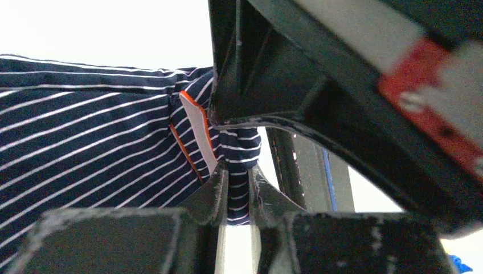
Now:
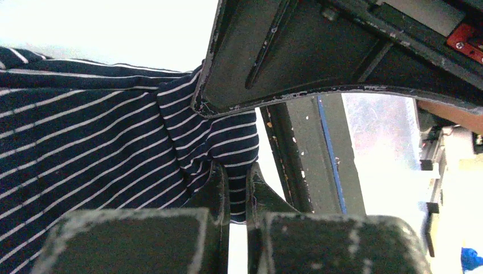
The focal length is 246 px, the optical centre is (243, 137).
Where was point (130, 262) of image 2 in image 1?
on the gripper
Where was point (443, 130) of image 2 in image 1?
hidden
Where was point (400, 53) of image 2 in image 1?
moved
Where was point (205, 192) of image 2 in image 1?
on the gripper
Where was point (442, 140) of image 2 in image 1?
hidden
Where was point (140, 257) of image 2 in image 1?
on the gripper
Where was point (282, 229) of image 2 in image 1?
on the gripper
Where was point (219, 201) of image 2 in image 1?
on the gripper
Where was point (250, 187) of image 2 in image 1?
on the gripper
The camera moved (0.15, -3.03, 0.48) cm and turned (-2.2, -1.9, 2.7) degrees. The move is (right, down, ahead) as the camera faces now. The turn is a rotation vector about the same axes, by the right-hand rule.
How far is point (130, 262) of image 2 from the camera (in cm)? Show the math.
Same point in image 1: it moves with the camera, so can't triangulate
Depth by eye ≈ 3.0 cm
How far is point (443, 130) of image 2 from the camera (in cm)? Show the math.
Same point in image 1: hidden, so can't triangulate
Depth by eye ≈ 80.2 cm
